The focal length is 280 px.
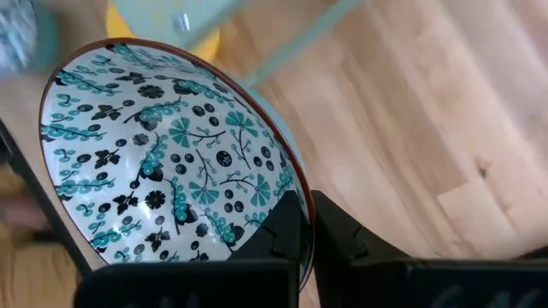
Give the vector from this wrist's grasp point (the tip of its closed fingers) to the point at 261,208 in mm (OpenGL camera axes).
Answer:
(-20, -9, -33)

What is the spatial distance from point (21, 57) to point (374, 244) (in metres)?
0.474

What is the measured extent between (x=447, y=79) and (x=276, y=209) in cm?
25.4

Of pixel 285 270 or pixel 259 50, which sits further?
pixel 259 50

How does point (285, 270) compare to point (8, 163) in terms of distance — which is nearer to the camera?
point (285, 270)

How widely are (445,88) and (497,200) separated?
117mm

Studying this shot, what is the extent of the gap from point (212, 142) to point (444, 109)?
231mm

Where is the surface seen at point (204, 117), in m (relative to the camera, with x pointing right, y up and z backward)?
(-0.038, 0.019, -0.141)

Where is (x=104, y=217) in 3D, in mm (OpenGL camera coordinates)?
(-94, -33, -148)

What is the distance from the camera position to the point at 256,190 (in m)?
0.142

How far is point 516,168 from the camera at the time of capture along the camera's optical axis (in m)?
0.257

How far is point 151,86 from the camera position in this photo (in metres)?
0.132

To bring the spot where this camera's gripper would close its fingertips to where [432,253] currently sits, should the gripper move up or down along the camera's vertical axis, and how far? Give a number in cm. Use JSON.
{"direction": "down", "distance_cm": 8.2}

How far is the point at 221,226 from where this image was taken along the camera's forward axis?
6.06 inches

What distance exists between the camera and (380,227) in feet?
0.957

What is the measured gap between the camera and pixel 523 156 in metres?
0.256

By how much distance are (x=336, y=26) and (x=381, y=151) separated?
0.133m

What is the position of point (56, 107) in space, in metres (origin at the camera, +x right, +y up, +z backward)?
(-0.102, 0.022, -0.126)

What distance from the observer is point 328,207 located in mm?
89

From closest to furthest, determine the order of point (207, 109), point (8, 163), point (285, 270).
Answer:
point (285, 270)
point (207, 109)
point (8, 163)

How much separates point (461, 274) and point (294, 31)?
0.956 ft

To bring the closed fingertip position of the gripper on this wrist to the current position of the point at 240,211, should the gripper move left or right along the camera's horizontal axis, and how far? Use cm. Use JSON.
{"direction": "left", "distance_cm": 3.2}

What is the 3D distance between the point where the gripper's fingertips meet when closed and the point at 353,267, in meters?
0.054

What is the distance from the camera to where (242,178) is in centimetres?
14.6

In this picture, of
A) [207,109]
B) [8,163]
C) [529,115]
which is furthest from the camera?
[8,163]

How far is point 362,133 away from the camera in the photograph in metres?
0.286

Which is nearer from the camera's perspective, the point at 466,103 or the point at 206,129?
the point at 206,129
